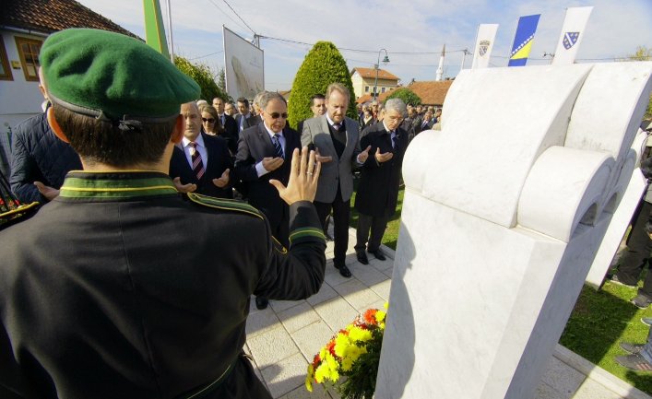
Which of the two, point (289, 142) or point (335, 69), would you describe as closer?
point (289, 142)

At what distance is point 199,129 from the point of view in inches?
113

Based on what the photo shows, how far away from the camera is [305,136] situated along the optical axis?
3553 mm

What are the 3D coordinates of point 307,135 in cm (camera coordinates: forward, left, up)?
(354, 22, 76)

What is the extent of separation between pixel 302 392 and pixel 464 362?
1.60 metres

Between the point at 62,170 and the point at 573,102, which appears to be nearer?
the point at 573,102

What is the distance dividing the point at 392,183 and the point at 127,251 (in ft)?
11.9

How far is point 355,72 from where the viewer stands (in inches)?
2569

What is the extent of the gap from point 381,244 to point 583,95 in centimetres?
398

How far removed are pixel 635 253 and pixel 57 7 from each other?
20.9 metres

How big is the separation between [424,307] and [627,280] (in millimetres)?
4462

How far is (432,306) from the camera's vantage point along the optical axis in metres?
1.30

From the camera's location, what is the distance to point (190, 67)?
14.1 metres

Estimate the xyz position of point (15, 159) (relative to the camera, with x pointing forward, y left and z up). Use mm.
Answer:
(2363, 2471, 315)

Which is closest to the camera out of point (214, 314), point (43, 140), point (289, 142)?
point (214, 314)

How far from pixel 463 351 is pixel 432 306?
0.20 meters

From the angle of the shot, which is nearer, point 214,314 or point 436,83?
point 214,314

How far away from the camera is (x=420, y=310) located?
137cm

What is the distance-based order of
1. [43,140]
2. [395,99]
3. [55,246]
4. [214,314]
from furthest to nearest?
[395,99] > [43,140] > [214,314] > [55,246]

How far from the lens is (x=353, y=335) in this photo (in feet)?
7.09

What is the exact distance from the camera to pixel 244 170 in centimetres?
300

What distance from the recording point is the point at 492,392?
114 centimetres

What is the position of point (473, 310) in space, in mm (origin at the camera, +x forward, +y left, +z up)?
(1146, -569, -430)
